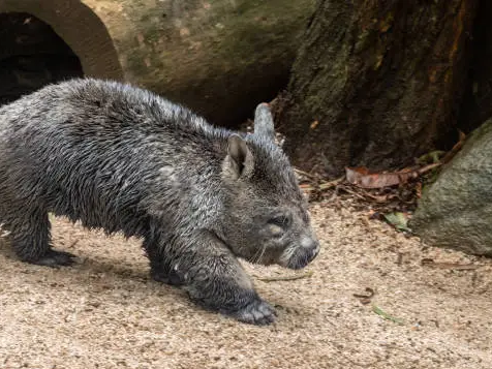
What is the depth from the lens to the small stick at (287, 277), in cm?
589.1
